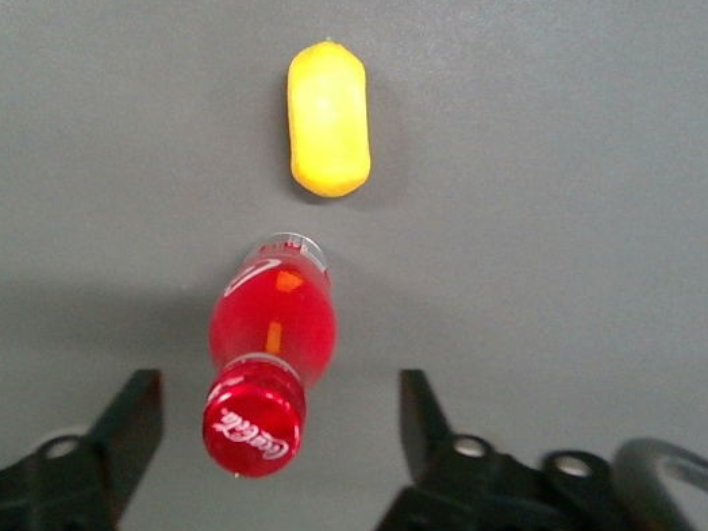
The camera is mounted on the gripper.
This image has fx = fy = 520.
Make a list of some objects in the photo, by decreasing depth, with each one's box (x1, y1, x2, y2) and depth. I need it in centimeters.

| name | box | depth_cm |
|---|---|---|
| yellow oblong object | [286, 41, 372, 197] | 26.9 |
| red Coca-Cola bottle | [203, 232, 336, 477] | 16.9 |

